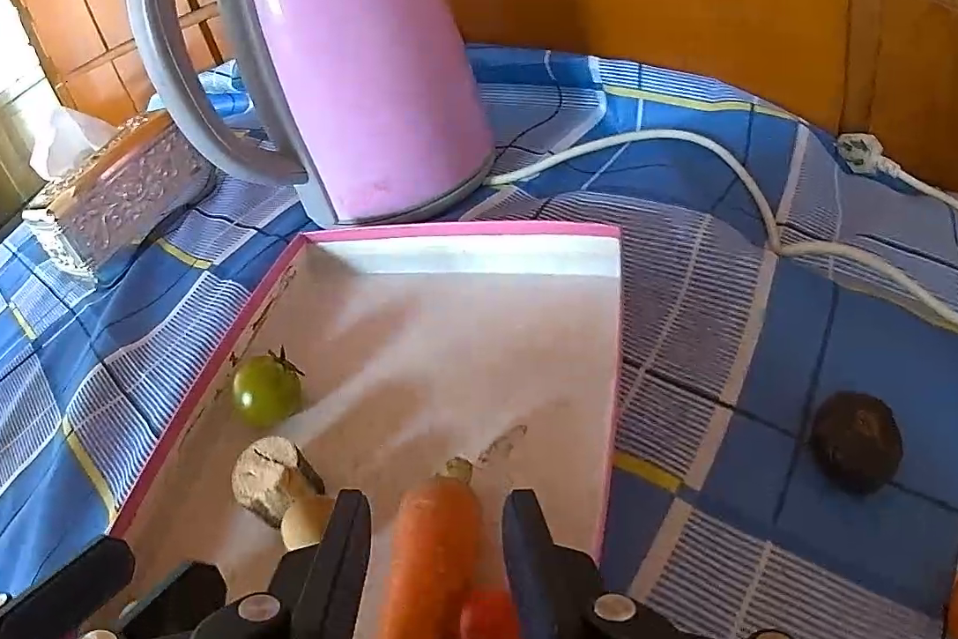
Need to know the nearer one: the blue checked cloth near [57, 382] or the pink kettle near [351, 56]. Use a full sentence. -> Of the blue checked cloth near [57, 382] and the pink kettle near [351, 56], nearest the camera position is the pink kettle.
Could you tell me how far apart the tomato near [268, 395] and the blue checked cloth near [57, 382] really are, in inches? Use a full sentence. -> The estimated distance from the blue checked cloth near [57, 382] to the tomato near [268, 395] is 9.5 in.
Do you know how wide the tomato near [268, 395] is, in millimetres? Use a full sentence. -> The real width of the tomato near [268, 395] is roughly 34 mm.
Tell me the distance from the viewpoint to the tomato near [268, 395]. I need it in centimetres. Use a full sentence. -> Measured from the camera, the tomato near [268, 395] is 23.3 cm away.
